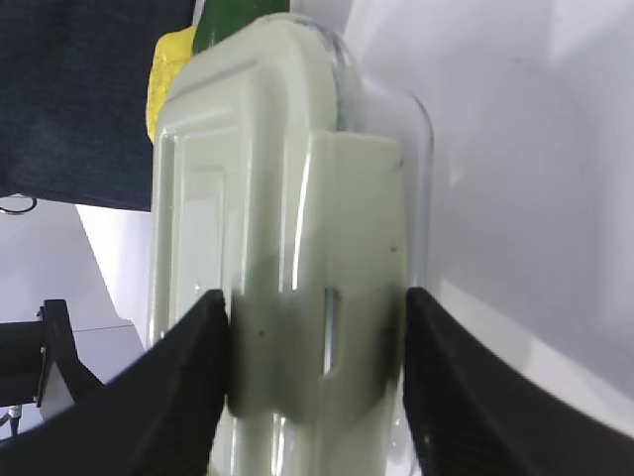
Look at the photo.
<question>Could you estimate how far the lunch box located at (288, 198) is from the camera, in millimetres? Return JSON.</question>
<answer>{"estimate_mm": 98}</answer>
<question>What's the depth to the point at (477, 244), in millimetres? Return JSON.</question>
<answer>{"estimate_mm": 140}</answer>
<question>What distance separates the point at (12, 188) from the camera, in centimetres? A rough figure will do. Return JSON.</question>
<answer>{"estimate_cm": 31}</answer>
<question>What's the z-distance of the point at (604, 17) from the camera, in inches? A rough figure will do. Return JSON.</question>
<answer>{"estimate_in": 4}</answer>
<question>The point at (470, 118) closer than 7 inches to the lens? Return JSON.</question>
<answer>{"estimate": true}</answer>
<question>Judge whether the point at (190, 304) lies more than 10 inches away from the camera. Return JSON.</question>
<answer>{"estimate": false}</answer>
